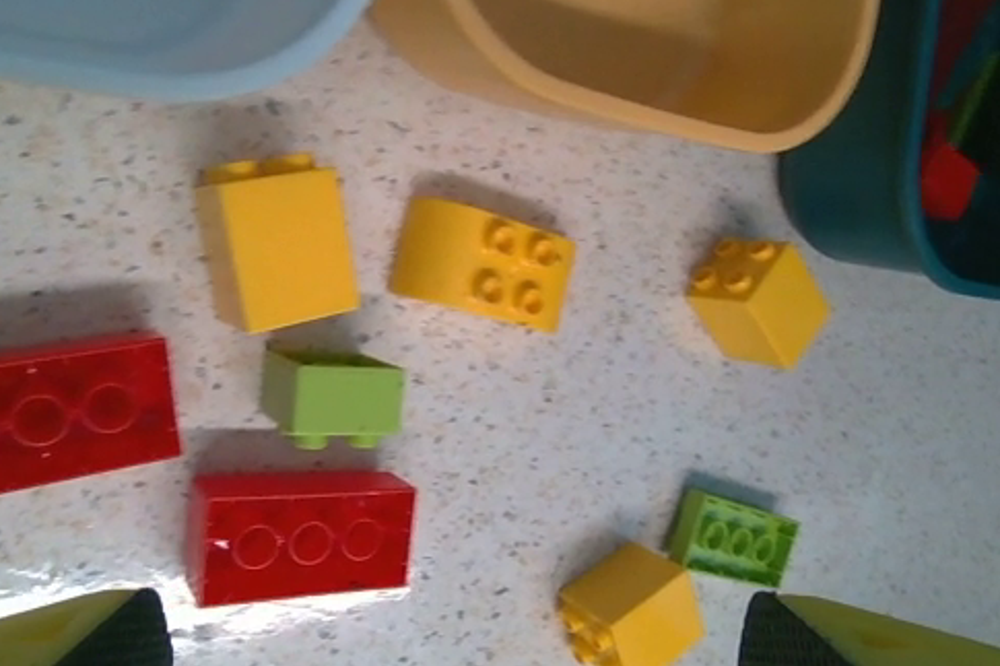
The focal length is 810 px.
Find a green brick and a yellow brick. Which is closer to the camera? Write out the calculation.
Green brick: at (316, 392), depth ≈ 21.4 cm
Yellow brick: at (469, 258), depth ≈ 24.5 cm
Compare the depths: 21.4 < 24.5
Closer to the camera: green brick
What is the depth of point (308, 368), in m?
0.213
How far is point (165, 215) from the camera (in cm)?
22.0
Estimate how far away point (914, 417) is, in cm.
40.5
